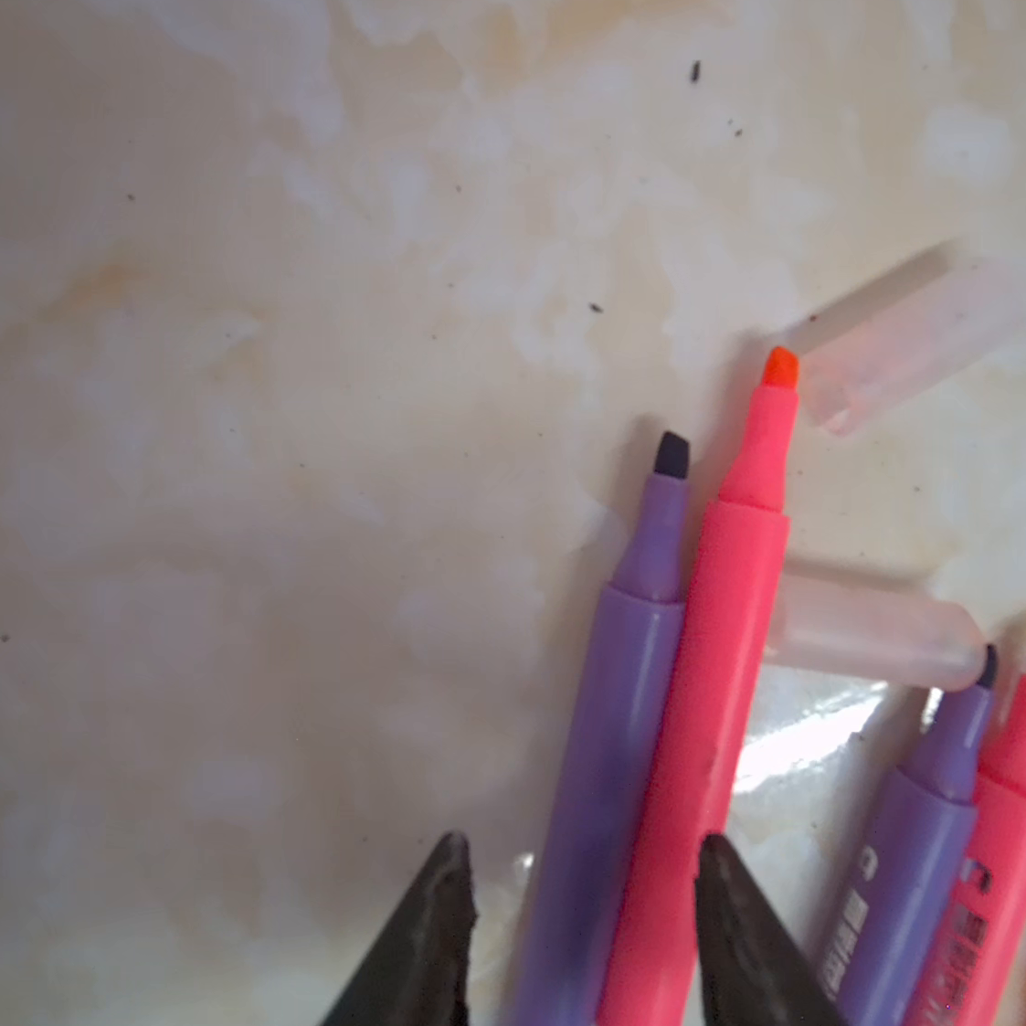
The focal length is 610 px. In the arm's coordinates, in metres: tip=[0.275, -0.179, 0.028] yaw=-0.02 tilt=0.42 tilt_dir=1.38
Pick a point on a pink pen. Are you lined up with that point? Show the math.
Pink pen: at (953, 1009)
Going straight down, the gripper lands at: (568, 827)
Offset right in the image ≈ 0.071 m
Offset up in the image ≈ -0.035 m
Image right, in the arm's axes = (cos(yaw), sin(yaw)) = (cos(-0.02), sin(-0.02)) = (1.000, -0.020)
Image up, in the arm's axes = (-sin(yaw), cos(yaw)) = (0.020, 1.000)
Move = offset right × image right + offset up × image up = 0.071 × (1.000, -0.020) + (-0.035) × (0.020, 1.000) = (0.070, -0.036) m
New position = tip + move = (0.275, -0.179) + (0.070, -0.036) = (0.345, -0.215) m
Length of the move = √(0.070² + (-0.036)²) = 0.079 m
Lined up (within 0.02 m)? 0.079 ≥ 0.02, so no
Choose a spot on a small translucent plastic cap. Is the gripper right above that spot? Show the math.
Small translucent plastic cap: at (843, 628)
Going straight down, the gripper lands at: (568, 827)
Offset right in the image ≈ 0.049 m
Offset up in the image ≈ 0.032 m
Image right, in the arm's axes = (cos(yaw), sin(yaw)) = (cos(-0.02), sin(-0.02)) = (1.000, -0.020)
Image up, in the arm's axes = (-sin(yaw), cos(yaw)) = (0.020, 1.000)
Move = offset right × image right + offset up × image up = 0.049 × (1.000, -0.020) + 0.032 × (0.020, 1.000) = (0.050, 0.031) m
New position = tip + move = (0.275, -0.179) + (0.050, 0.031) = (0.325, -0.148) m
Length of the move = √(0.050² + 0.031²) = 0.059 m
Lined up (within 0.02 m)? 0.059 ≥ 0.02, so no
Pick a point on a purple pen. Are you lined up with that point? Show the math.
Purple pen: at (624, 685)
Going straight down, the gripper lands at: (568, 827)
Offset right in the image ≈ 0.010 m
Offset up in the image ≈ 0.024 m
Image right, in the arm's axes = (cos(yaw), sin(yaw)) = (cos(-0.02), sin(-0.02)) = (1.000, -0.020)
Image up, in the arm's axes = (-sin(yaw), cos(yaw)) = (0.020, 1.000)
Move = offset right × image right + offset up × image up = 0.010 × (1.000, -0.020) + 0.024 × (0.020, 1.000) = (0.010, 0.024) m
New position = tip + move = (0.275, -0.179) + (0.010, 0.024) = (0.285, -0.155) m
Length of the move = √(0.010² + 0.024²) = 0.026 m
Lined up (within 0.02 m)? 0.026 ≥ 0.02, so no
